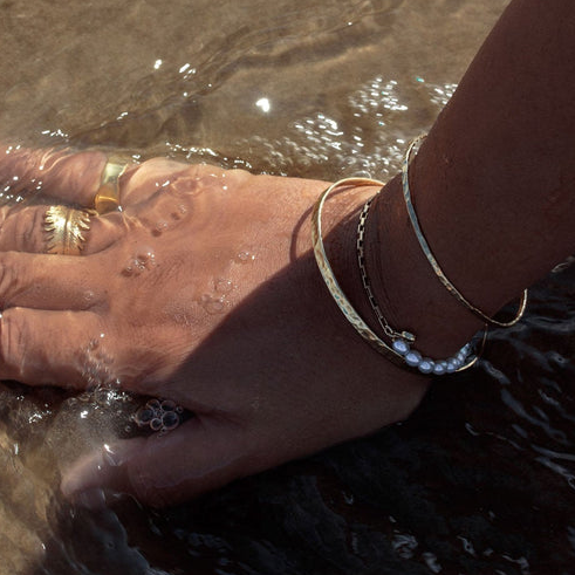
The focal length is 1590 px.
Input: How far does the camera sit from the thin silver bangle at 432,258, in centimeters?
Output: 46.9
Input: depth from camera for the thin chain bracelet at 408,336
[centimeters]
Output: 49.1
